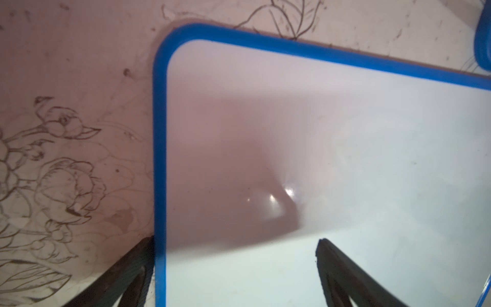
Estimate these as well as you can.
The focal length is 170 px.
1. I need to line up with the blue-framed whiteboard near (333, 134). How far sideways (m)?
I'd say 0.055 metres right.
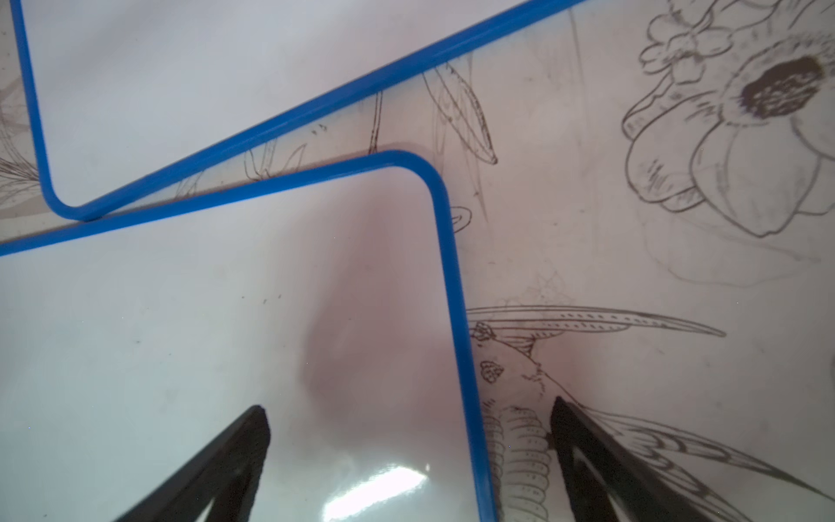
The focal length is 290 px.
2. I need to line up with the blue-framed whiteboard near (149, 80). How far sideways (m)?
I'd say 0.124 metres left.
